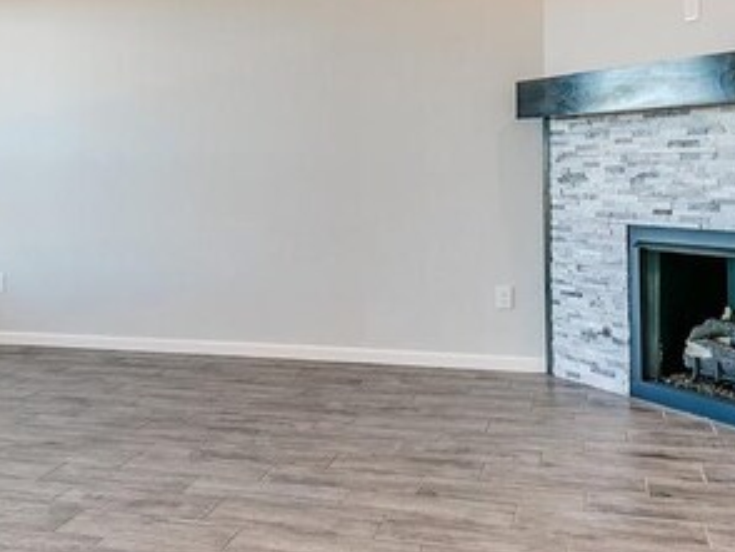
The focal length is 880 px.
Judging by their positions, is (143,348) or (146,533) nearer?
(146,533)

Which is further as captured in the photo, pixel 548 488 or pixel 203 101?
pixel 203 101

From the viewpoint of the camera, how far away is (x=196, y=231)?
202 inches

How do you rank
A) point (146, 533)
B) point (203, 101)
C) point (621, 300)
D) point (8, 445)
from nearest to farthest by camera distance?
point (146, 533) < point (8, 445) < point (621, 300) < point (203, 101)

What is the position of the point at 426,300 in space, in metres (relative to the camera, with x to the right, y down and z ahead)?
(0.32, 0.12, 4.88)

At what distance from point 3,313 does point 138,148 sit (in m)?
1.40

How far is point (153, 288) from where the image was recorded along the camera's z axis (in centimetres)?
526

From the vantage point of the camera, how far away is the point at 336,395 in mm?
4308

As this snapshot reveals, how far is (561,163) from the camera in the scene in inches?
176

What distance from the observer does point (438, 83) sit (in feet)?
15.4

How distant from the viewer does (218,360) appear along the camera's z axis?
16.6ft

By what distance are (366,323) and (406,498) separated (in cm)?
199

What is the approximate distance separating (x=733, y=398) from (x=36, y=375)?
3404 millimetres

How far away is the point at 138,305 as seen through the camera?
208 inches

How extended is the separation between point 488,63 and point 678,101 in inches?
48.4

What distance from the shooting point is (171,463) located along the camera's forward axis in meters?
3.39

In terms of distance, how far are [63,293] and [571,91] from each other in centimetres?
327

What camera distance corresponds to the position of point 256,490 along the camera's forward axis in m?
3.12

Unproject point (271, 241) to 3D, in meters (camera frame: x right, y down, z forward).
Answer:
(-0.56, -0.21, 5.04)

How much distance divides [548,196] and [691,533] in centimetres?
215

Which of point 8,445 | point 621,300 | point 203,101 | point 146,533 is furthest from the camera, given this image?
point 203,101

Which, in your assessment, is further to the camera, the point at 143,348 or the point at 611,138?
the point at 143,348

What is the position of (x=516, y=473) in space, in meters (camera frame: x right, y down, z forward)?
(0.53, 0.69, 3.28)
